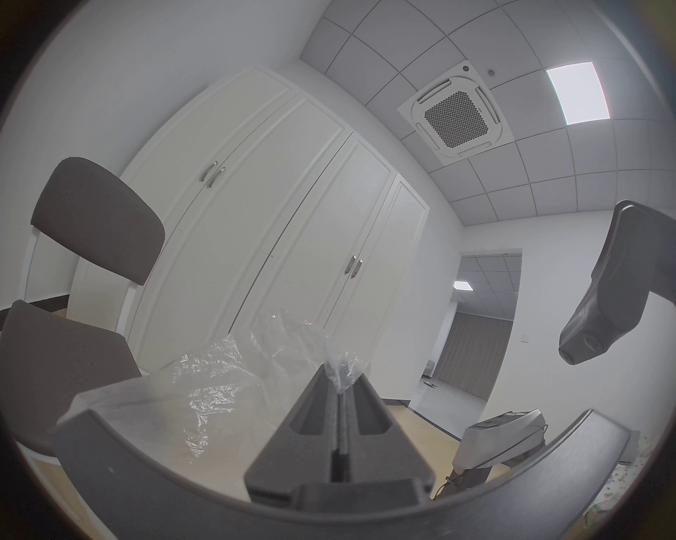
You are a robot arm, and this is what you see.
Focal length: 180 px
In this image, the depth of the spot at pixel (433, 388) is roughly 382.3 centimeters.
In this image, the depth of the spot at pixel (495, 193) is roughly 176.8 centimeters.
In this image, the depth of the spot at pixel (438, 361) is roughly 537.4 centimeters.
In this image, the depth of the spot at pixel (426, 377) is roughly 510.7 centimeters.
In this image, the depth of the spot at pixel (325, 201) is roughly 87.3 centimeters.
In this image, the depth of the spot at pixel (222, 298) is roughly 66.7 centimeters.
